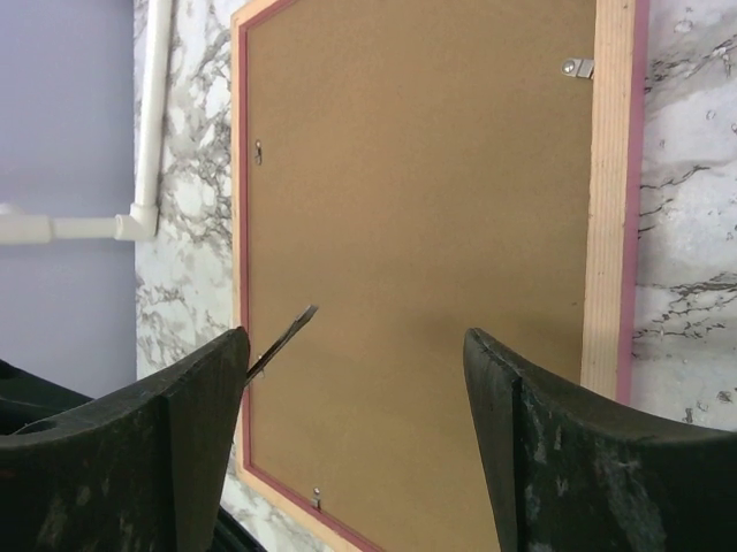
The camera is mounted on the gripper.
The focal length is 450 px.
Taking depth into account, the spot at (438, 96) and the spot at (556, 250) are 11.5 centimetres apart.
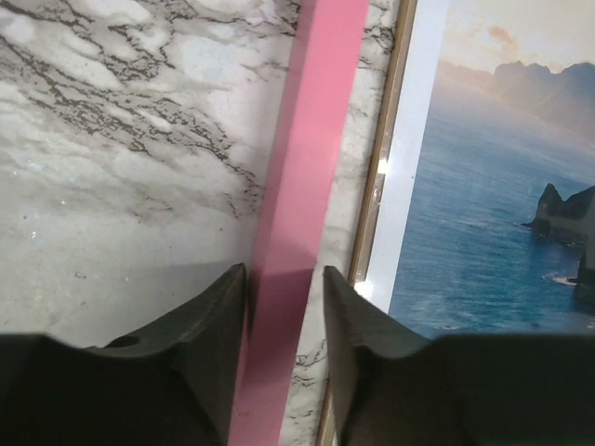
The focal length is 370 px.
Taking depth into account, the spot at (12, 190) and the spot at (400, 280) are 16.0 centimetres apart.
